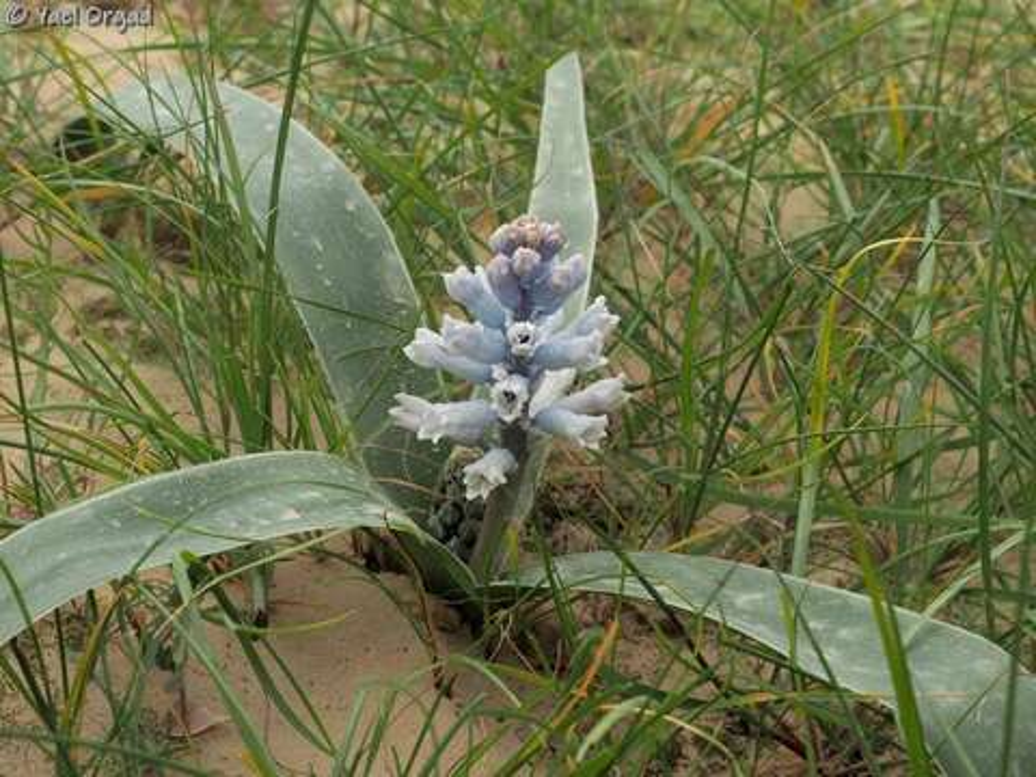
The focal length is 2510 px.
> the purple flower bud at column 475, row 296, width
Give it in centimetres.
0.7cm
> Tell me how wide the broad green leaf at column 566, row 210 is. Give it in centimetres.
1.9cm
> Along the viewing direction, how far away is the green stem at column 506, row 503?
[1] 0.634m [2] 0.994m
[1]
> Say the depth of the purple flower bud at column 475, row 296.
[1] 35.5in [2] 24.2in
[2]
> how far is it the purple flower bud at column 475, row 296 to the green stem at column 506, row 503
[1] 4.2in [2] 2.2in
[2]
